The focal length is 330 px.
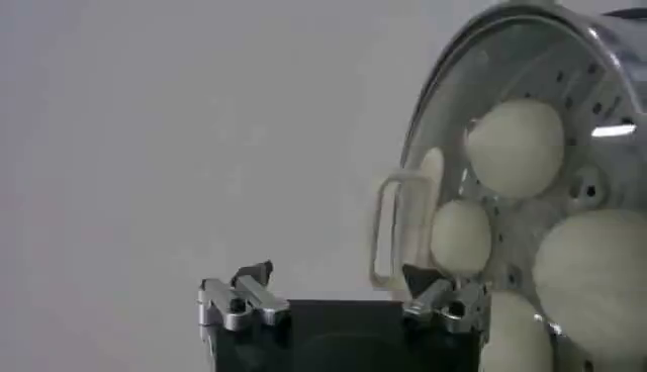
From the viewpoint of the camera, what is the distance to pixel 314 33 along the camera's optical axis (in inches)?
20.42

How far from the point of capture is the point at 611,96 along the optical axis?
0.643ft

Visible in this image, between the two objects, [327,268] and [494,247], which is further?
[327,268]

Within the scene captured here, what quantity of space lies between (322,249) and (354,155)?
16.7 cm

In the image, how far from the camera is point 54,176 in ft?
1.713

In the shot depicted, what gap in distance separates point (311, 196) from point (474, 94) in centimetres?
31.1

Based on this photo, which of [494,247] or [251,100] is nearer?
[494,247]

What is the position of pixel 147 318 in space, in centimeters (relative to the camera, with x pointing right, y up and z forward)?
(-29.0, -22.1, 55.2)

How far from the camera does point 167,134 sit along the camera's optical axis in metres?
0.525

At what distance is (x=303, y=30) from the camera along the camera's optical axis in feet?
1.696

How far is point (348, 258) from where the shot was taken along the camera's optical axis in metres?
0.573

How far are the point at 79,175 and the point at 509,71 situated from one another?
23.52 inches

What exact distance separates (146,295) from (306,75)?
446 millimetres

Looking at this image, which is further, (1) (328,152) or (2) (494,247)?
(1) (328,152)

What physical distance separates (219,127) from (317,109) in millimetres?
158

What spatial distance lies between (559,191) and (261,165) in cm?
40.6

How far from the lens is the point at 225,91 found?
521 mm

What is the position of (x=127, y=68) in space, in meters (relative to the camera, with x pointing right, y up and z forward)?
(-0.297, 0.182, 0.509)

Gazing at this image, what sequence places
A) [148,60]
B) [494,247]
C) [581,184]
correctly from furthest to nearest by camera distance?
[148,60]
[494,247]
[581,184]

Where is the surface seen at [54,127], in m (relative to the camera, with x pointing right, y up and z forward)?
(-0.414, 0.091, 0.513)

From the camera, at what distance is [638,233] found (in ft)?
0.513

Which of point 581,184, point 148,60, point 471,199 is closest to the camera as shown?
point 581,184

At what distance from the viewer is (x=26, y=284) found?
53.5 cm
